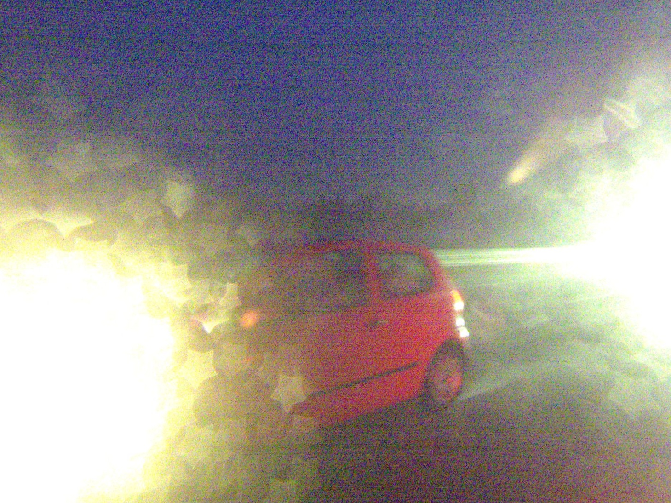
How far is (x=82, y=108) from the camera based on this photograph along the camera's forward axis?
21.3 feet

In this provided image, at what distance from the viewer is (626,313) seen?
9.13 metres

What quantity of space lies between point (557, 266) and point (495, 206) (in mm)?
26357

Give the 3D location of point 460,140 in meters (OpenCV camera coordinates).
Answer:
(0.73, -0.62, 2.63)

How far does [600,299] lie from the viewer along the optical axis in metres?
11.3

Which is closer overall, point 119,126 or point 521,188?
point 521,188

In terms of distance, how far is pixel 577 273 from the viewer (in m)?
20.2

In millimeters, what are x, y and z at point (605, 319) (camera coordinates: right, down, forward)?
(5103, 1239, 8483)

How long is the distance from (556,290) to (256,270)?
11.5 metres

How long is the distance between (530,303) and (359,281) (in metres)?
7.89

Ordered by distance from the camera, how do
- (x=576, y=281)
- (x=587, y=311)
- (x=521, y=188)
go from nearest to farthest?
(x=521, y=188)
(x=587, y=311)
(x=576, y=281)

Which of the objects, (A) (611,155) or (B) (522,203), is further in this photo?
(A) (611,155)

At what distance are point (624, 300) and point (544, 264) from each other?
47.0ft

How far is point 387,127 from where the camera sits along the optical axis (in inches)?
83.5

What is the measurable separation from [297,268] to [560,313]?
7663 millimetres

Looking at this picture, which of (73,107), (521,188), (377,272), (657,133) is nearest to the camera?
(521,188)

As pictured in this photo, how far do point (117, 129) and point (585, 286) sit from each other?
45.3ft

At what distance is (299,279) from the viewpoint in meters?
3.51

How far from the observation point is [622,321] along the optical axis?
8335 millimetres

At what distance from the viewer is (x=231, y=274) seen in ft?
13.8

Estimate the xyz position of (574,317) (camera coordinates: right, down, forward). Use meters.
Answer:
(4.67, 1.24, 8.82)

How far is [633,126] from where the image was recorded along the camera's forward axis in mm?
2604

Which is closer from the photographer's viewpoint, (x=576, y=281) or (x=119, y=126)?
(x=119, y=126)
